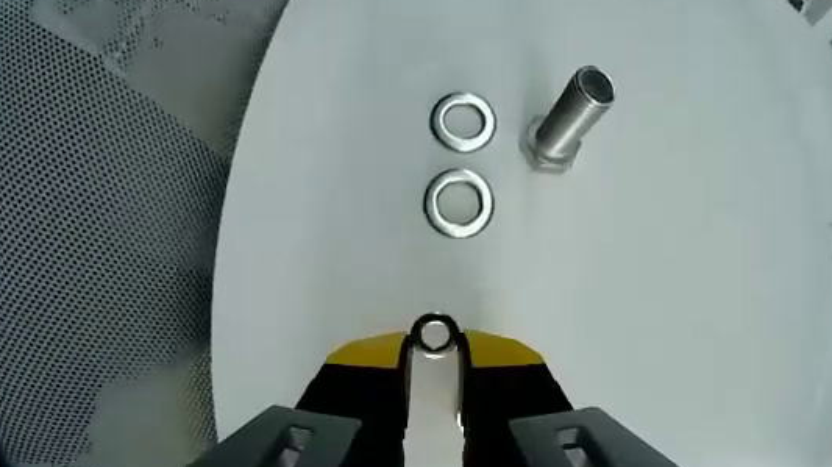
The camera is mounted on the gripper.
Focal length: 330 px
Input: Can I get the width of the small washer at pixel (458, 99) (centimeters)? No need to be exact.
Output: 4
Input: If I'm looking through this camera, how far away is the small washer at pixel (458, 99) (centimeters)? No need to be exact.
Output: 18
